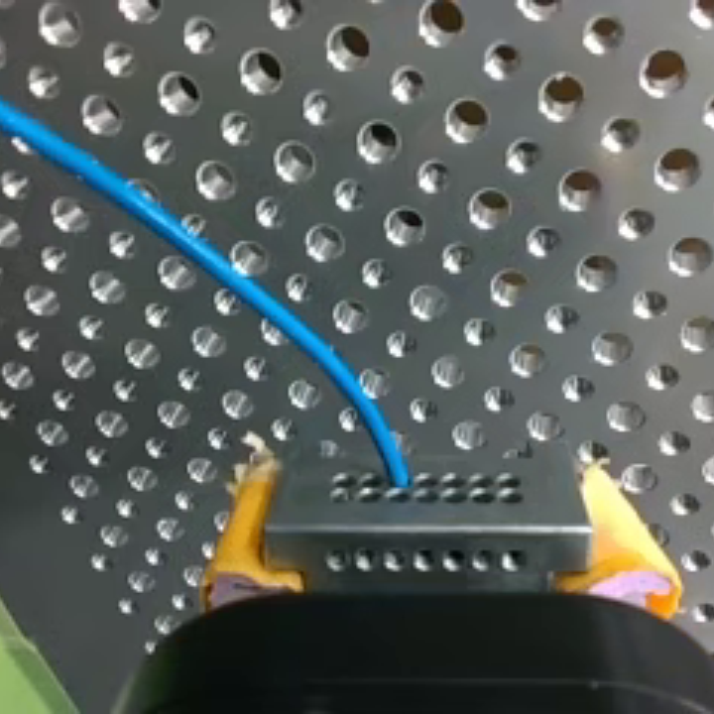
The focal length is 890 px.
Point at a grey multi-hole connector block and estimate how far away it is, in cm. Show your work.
Pixel: (483, 528)
Edge pixels: (265, 527), (586, 519)
Size in the image = sqrt((586 - 265)^2 + (527 - 519)^2) = 321 px
True size ≈ 4.0 cm
Distance from the camera = focal length * true size / size in the image = 890 * 4.0 / 321 = 11.1 cm
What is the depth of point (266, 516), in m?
0.115
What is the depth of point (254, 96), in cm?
19.3
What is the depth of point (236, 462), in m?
0.253
